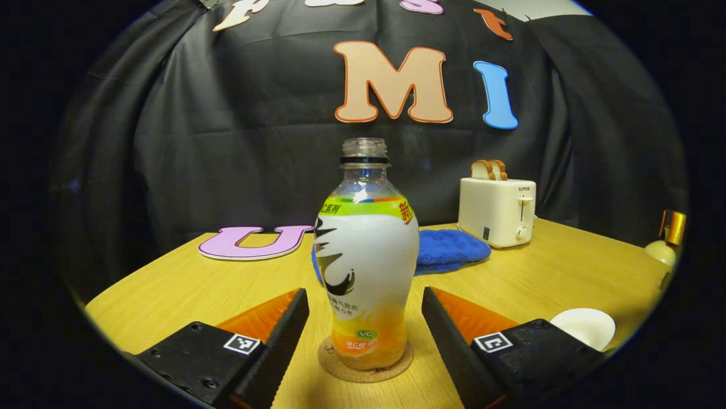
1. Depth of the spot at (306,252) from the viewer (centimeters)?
Around 47.7cm
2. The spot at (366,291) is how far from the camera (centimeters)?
Around 10.7cm
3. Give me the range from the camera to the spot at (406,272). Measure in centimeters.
Around 11.4cm
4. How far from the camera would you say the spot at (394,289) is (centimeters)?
Around 11.2cm
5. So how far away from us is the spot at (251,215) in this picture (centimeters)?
Around 60.6cm
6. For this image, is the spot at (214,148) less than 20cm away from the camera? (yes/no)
No
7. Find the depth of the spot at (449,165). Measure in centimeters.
Around 62.6cm
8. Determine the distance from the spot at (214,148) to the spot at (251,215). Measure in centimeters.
Around 27.0cm
